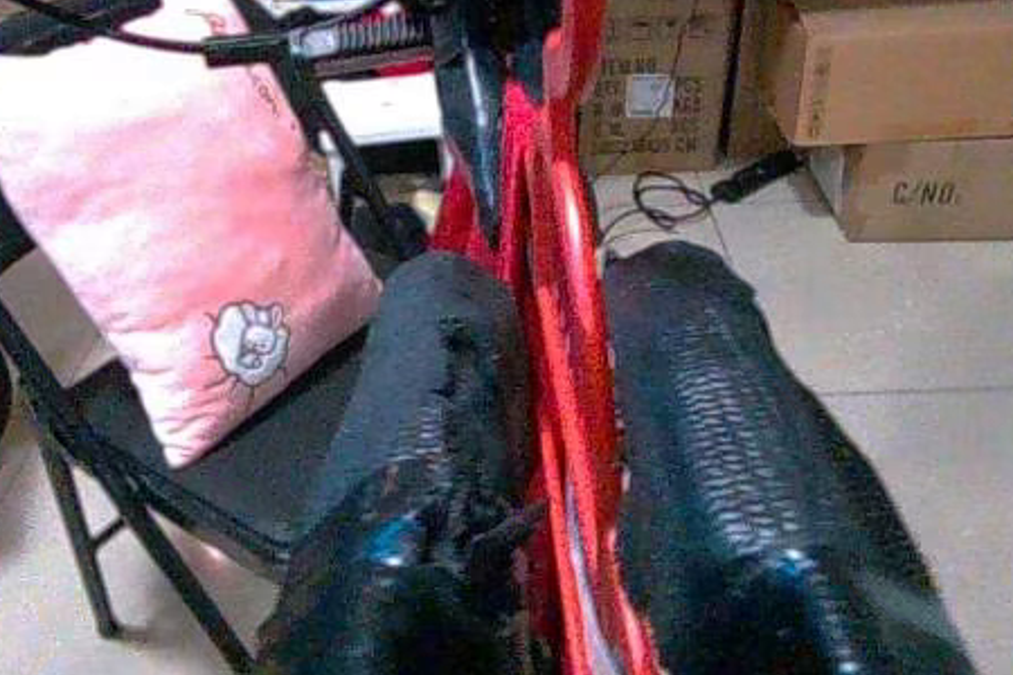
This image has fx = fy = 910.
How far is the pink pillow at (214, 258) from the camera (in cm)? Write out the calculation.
Physical size ≈ 35.2 cm
Endpoints: (83, 46), (289, 379)
Size in pixels = √((289 - 83)² + (379 - 46)²) = 392 px
Depth = focal length × physical size / size in pixels = 910 × 35.2 / 392 = 81.7 cm
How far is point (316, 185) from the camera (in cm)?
87.9
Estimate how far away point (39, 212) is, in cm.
75.7
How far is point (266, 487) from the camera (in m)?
0.80
